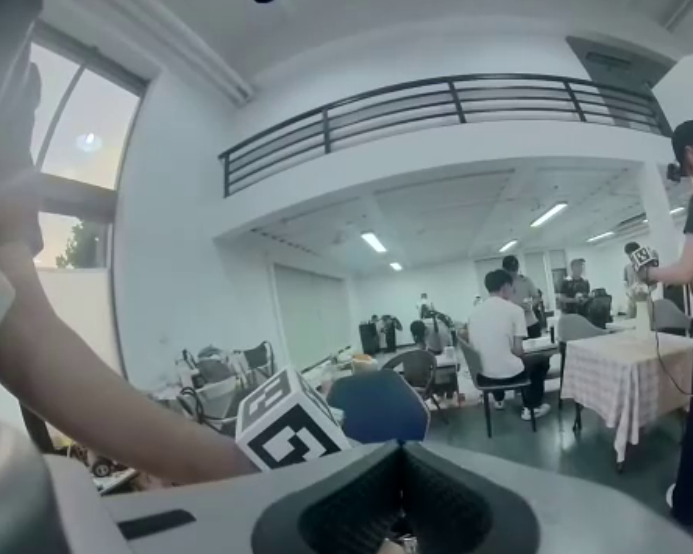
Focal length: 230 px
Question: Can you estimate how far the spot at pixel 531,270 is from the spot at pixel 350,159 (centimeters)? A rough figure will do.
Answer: About 569 centimeters

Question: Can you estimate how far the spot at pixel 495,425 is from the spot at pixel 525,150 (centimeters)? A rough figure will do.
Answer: About 281 centimeters

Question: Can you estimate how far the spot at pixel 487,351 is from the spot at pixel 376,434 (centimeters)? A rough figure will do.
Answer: About 106 centimeters

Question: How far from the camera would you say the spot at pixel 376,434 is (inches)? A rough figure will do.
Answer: About 33 inches

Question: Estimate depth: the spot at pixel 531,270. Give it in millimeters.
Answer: About 5259 millimeters

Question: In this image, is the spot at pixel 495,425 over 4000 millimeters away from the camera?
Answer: No

